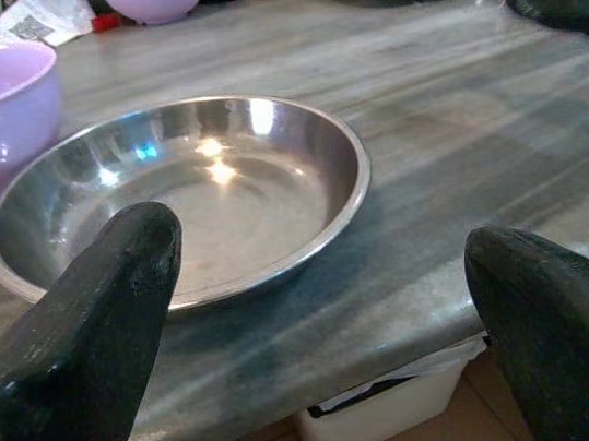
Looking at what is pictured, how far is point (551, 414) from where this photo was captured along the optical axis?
72 mm

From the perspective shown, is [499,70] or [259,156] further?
[499,70]

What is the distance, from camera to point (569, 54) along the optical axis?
1.131ft

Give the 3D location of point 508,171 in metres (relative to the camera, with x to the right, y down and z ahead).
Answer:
(0.110, -0.025, 0.226)

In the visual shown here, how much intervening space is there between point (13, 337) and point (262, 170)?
0.178m

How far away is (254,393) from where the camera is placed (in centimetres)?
14.5

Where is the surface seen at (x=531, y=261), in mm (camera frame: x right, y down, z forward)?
(42, 7, 78)

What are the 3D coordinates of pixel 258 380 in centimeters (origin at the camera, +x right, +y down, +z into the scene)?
(-1.2, 5.3, 14.8)

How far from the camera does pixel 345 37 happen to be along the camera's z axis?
1.397ft

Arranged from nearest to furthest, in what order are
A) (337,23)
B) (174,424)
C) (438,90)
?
(174,424) < (438,90) < (337,23)

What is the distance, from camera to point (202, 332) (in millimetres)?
162

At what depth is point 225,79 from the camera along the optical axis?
362mm

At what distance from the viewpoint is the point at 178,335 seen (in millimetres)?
161

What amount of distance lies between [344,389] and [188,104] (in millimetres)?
171

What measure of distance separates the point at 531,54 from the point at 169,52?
32.8 centimetres

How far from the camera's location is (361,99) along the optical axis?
0.309 m

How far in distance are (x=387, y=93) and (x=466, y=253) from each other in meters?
0.235

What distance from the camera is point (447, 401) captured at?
83.7cm

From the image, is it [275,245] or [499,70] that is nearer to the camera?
[275,245]

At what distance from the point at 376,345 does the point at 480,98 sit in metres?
0.212

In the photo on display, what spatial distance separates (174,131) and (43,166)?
70 mm

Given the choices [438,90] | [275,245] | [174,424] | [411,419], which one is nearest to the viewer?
[174,424]

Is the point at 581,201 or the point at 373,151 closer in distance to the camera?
the point at 581,201
